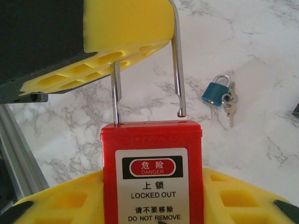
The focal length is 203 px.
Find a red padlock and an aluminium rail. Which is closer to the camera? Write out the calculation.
Red padlock: at (152, 136), depth ≈ 7.4 cm
Aluminium rail: at (8, 141), depth ≈ 35.5 cm
Compare the depths: 7.4 < 35.5
Answer: red padlock
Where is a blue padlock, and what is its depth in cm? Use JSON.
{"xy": [216, 91], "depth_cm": 24.5}
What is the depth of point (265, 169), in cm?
19.9
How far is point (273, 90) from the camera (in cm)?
23.2
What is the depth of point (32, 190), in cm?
28.7
